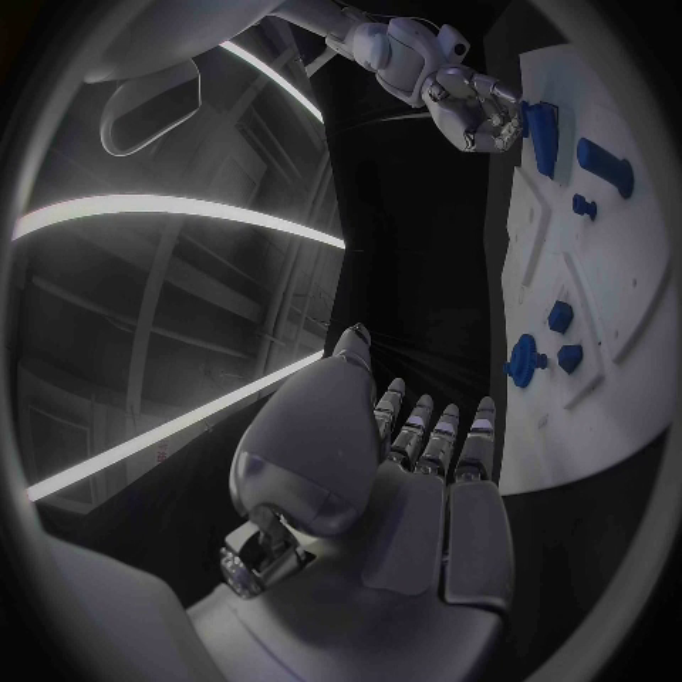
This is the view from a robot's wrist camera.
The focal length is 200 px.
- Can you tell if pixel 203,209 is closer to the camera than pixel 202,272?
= Yes
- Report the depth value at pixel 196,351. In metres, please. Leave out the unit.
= 1.9
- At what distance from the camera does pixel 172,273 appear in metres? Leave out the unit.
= 1.4
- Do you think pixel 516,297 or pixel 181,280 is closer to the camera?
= pixel 516,297
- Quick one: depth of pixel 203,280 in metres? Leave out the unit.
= 1.7
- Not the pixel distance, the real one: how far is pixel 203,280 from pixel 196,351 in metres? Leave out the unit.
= 0.7
